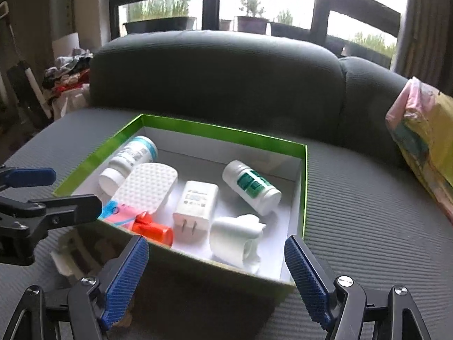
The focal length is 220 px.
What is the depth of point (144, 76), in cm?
52.3
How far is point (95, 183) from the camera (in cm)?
27.2
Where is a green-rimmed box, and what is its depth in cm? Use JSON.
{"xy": [200, 150], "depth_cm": 35.0}
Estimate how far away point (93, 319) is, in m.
0.051
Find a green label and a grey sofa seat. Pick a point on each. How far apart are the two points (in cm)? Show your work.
Green label: at (250, 182), depth: about 26.7 cm
Grey sofa seat: at (374, 222), depth: about 26.5 cm
Gap in the image plane: about 21.4 cm
Depth gap = 26.7 - 26.5 = 0.2 cm
Straight-line distance = sqrt(gap in the image plane^2 + depth gap^2) = sqrt(21.4^2 + 0.2^2) = 21.4 cm
